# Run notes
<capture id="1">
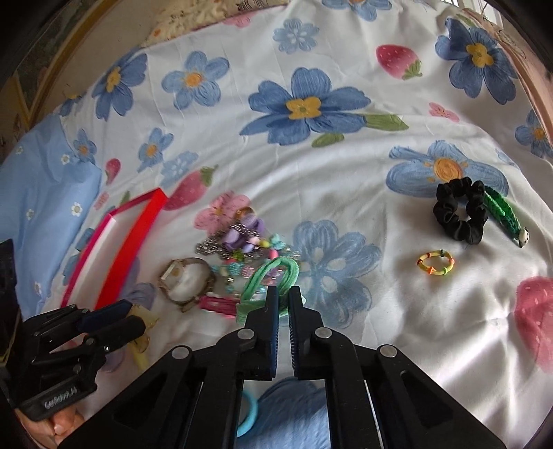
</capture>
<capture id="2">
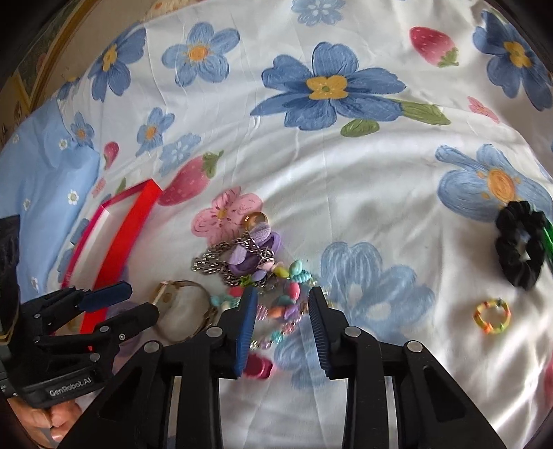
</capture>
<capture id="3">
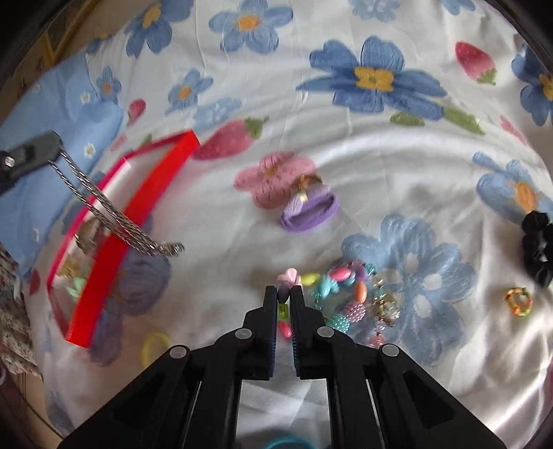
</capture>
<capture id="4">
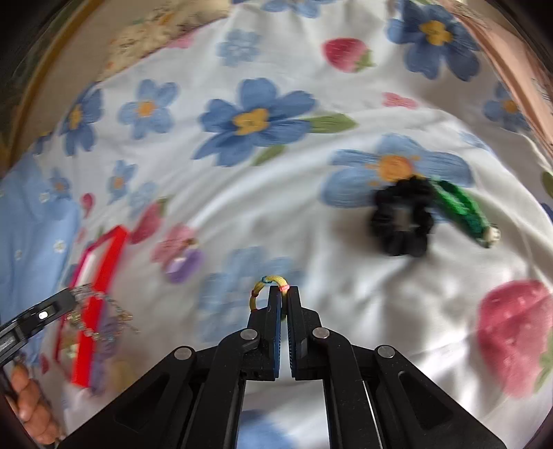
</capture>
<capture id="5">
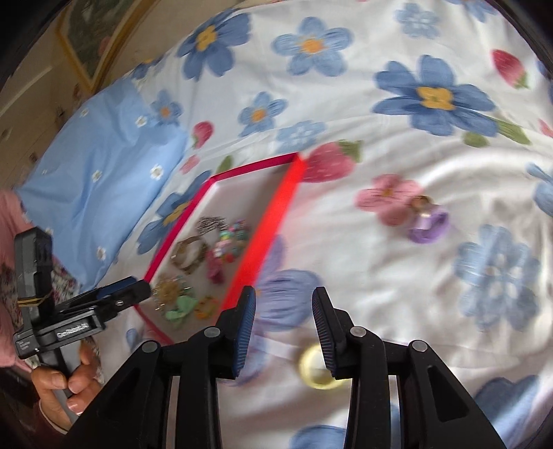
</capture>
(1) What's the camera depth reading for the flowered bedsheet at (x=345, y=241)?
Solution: 8.4 inches
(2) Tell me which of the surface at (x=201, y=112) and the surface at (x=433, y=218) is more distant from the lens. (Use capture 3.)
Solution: the surface at (x=201, y=112)
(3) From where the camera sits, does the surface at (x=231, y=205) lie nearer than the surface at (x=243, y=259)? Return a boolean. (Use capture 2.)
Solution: false
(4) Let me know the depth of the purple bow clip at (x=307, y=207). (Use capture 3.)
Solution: 6.6 inches
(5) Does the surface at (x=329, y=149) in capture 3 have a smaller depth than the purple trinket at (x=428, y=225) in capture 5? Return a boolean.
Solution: false
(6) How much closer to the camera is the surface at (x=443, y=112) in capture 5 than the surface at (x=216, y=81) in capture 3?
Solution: 4.7 inches
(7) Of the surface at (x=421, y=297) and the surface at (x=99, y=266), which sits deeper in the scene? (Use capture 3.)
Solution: the surface at (x=99, y=266)
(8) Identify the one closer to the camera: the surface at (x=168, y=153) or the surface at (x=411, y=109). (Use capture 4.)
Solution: the surface at (x=411, y=109)
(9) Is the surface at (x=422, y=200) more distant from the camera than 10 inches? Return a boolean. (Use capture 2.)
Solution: false
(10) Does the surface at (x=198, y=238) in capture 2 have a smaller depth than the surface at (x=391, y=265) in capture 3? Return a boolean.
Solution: false
